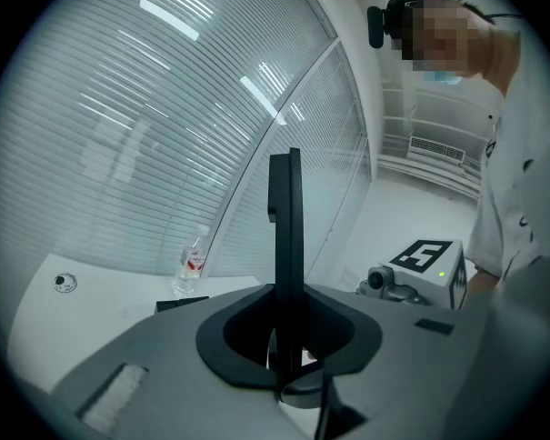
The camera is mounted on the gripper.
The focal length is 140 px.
**Question:** camera to the handset near [285, 233] distance pls
Answer in m. Leave out the unit.
**Answer:** 0.10

**Question:** If you stretched a string from the spot at [369, 175] straight to the handset near [285, 233], how long would it be? Answer in m. Leave out the unit.
**Answer:** 2.43

**Question:** Need the farther of the spot at [376, 236] and the spot at [208, 168] from the camera.
**Answer:** spot at [376, 236]

**Question:** What's the 3D distance the spot at [385, 169] to the spot at [347, 216]? Answer in m. Leave out the unit.
**Answer:** 1.59

**Question:** What depth would a depth sensor at the camera report for the spot at [369, 175]? Answer in m. Leave out the unit.
**Answer:** 1.87

**Question:** Is the spot at [338, 175] nearer the camera than the spot at [373, 176] is? Yes or no?
**Answer:** yes

**Question:** Guess how far the spot at [385, 169] is from the lens. Answer in m. Leave out the unit.
**Answer:** 2.11

**Question:** If you stretched a string from the spot at [208, 168] straight to the spot at [338, 175], how long would it be? Answer in m. Leave out the unit.
**Answer:** 1.02

